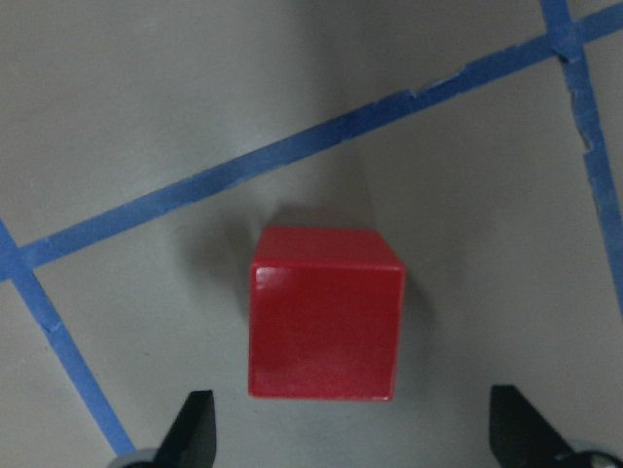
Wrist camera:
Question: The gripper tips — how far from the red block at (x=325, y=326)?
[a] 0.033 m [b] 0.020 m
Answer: [a]

